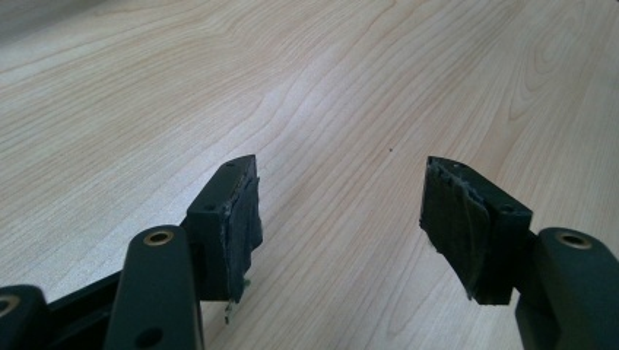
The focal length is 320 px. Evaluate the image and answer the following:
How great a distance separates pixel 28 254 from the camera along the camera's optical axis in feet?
0.400

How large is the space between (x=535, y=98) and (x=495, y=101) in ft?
0.149

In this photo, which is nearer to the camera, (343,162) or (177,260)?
(177,260)

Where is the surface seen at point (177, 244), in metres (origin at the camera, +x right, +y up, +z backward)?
(-0.028, -0.015, -0.068)

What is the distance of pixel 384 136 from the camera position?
7.73 inches

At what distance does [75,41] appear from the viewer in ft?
0.530

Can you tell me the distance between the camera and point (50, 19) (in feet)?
0.533

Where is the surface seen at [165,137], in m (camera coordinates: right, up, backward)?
(-0.071, 0.018, -0.156)

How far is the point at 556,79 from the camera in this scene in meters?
0.278

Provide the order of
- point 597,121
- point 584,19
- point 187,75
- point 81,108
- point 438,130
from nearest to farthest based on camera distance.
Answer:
point 81,108 < point 187,75 < point 438,130 < point 597,121 < point 584,19

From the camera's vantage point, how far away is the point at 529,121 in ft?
0.800

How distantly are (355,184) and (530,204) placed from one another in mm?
127

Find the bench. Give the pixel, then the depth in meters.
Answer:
(329, 88), 0.198 meters

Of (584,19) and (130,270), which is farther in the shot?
(584,19)

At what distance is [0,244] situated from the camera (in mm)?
121

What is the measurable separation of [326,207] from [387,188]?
0.040m

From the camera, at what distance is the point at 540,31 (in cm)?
30.2

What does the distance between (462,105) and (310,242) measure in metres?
0.155
